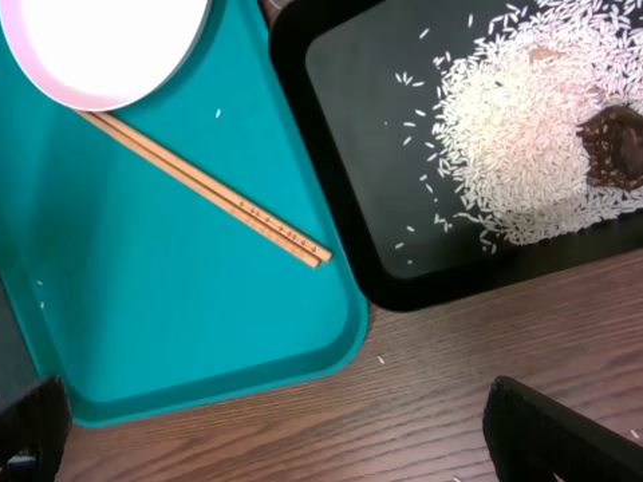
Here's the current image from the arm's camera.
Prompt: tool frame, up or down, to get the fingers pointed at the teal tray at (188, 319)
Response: Down.

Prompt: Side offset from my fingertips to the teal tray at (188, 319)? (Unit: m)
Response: 0.069m to the left.

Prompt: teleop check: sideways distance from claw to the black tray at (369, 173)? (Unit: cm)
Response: 5.9cm to the right.

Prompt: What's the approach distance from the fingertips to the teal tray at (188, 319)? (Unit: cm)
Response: 21.2cm.

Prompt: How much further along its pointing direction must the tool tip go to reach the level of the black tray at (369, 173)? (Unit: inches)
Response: 7.8in.

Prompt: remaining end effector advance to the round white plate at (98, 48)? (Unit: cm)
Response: 28.4cm.

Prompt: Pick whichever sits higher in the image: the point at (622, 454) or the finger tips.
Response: The finger tips.

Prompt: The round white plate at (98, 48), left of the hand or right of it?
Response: Left.

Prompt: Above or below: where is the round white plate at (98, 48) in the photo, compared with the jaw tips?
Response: Above.

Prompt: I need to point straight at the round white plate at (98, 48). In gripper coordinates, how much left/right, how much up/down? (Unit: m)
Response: 0.135m to the left / 0.066m up.

